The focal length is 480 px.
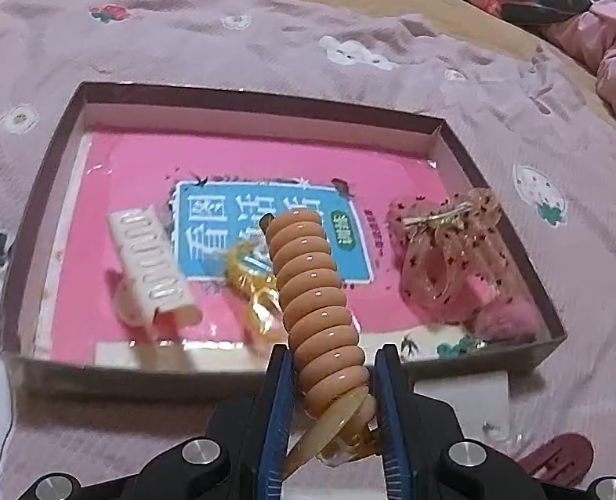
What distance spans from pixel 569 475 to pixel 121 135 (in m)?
0.373

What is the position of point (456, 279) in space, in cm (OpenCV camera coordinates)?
(8.8, 1.7, 27.7)

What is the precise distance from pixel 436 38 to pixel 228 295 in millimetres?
532

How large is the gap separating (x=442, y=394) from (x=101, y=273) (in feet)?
0.642

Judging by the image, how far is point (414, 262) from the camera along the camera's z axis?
0.290m

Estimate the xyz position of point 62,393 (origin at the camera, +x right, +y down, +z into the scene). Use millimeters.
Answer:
(-114, 65, 195)

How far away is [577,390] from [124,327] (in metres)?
0.276

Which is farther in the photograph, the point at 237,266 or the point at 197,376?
the point at 237,266

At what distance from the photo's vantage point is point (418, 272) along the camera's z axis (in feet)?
0.946

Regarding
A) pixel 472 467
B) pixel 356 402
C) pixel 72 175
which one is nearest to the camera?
pixel 472 467

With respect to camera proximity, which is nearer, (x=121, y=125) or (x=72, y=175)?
(x=72, y=175)

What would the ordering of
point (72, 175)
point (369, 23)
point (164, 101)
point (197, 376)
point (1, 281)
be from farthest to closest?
point (369, 23), point (164, 101), point (72, 175), point (1, 281), point (197, 376)

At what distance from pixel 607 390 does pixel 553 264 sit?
115mm

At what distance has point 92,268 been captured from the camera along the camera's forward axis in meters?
0.256

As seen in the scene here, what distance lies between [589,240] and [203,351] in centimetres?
34.4

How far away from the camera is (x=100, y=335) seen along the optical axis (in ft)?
0.756

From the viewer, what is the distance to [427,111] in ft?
1.549

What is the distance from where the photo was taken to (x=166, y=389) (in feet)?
0.656

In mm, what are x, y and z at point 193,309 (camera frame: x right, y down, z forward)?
(-53, 27, 215)

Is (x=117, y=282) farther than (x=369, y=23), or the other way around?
(x=369, y=23)

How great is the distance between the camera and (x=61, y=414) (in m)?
0.195

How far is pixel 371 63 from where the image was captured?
20.32 inches

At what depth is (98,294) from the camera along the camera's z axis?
24.6cm
